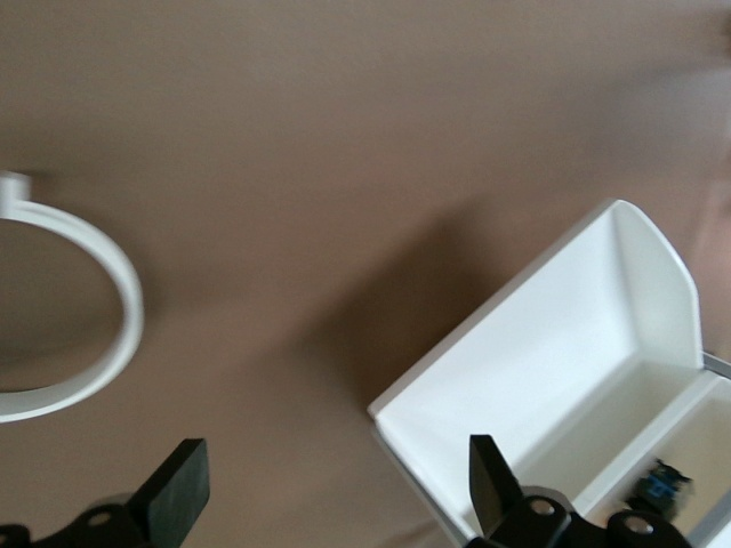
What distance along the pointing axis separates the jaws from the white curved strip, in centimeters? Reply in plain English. 16.0 cm.
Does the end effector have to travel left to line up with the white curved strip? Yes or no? Yes.
